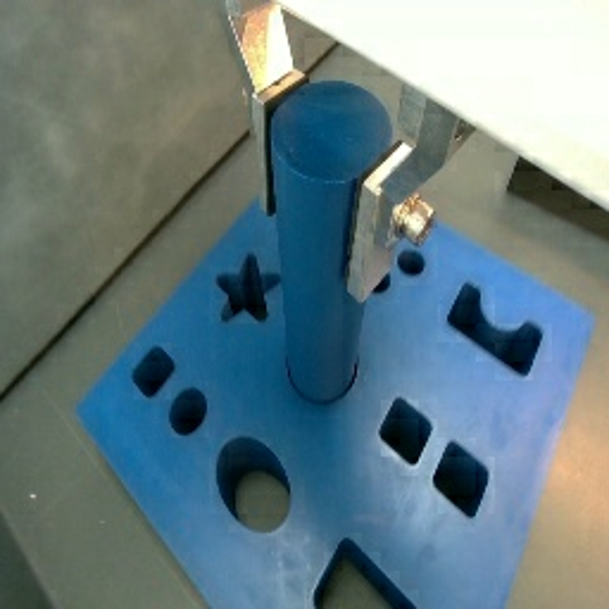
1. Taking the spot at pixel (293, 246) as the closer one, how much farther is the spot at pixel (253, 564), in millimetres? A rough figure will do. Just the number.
43
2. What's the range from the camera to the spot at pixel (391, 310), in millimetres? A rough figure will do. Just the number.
240
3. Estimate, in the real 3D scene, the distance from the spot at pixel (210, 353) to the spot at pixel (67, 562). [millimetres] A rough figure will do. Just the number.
134
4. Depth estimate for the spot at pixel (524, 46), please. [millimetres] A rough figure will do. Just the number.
64
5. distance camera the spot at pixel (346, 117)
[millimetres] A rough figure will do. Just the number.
128
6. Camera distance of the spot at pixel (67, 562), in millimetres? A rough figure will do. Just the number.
233
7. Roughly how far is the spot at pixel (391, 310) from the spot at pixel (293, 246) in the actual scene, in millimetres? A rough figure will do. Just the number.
120
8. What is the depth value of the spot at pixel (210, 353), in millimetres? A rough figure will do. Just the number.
236
